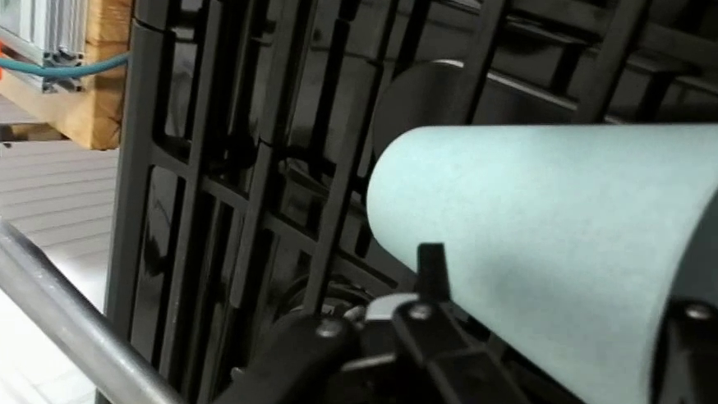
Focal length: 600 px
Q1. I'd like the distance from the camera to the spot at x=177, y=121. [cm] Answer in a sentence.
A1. Seen from the camera, the spot at x=177, y=121 lies at a depth of 38.3 cm.

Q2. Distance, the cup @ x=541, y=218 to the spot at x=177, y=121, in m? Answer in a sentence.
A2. The spot at x=177, y=121 lies at a distance from the cup @ x=541, y=218 of about 0.281 m.

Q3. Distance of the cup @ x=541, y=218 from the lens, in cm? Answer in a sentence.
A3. The depth of the cup @ x=541, y=218 is 15.7 cm.

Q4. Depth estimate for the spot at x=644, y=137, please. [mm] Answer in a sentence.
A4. Looking through the camera, the spot at x=644, y=137 is about 151 mm away.

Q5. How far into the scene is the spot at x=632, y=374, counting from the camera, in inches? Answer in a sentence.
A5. The depth of the spot at x=632, y=374 is 5.1 in.

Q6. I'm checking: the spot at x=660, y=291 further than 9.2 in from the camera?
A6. no

